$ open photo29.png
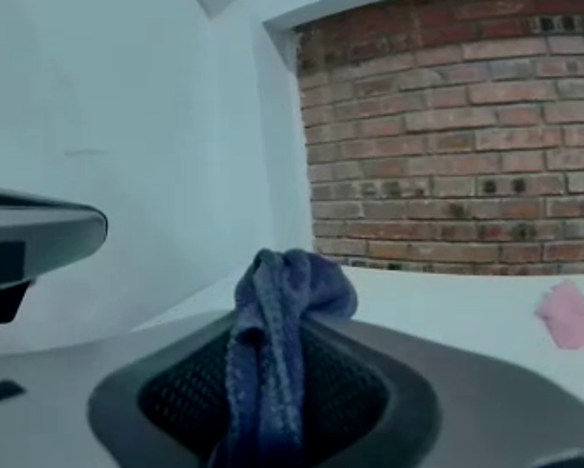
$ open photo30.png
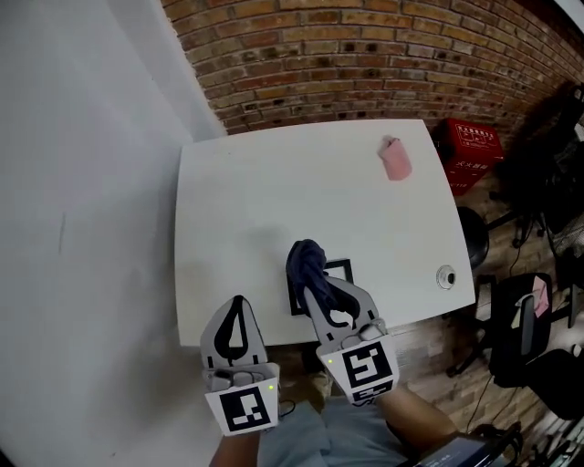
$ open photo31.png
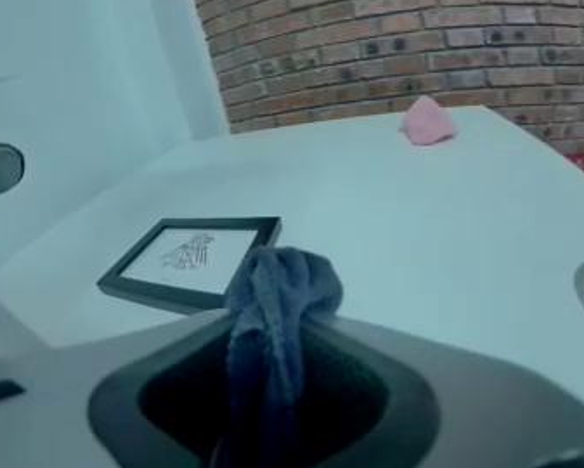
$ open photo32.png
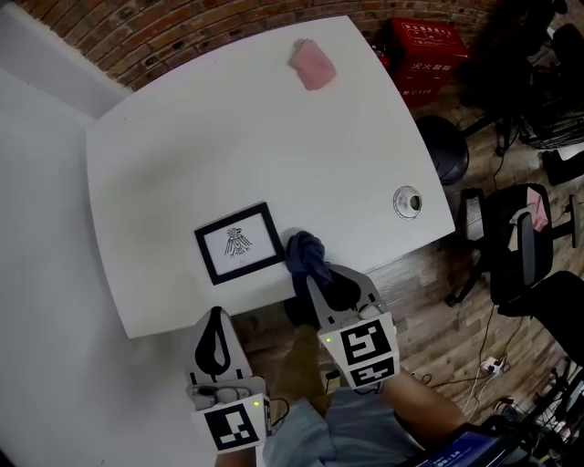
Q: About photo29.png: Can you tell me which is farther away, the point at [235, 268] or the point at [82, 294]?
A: The point at [235, 268]
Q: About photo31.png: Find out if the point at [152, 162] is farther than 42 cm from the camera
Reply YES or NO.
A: YES
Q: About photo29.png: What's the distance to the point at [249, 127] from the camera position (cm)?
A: 62.1 cm
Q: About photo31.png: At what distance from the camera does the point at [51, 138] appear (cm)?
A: 41.7 cm
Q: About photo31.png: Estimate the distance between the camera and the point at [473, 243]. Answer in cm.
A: 19.7 cm
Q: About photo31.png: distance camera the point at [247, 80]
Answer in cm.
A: 74.2 cm
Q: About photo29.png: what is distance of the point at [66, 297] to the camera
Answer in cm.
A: 37.1 cm
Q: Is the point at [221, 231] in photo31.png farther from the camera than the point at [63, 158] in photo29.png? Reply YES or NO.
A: NO
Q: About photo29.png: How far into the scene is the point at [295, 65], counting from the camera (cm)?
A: 71.3 cm
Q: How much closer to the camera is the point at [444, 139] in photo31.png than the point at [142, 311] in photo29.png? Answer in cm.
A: 15.2 cm
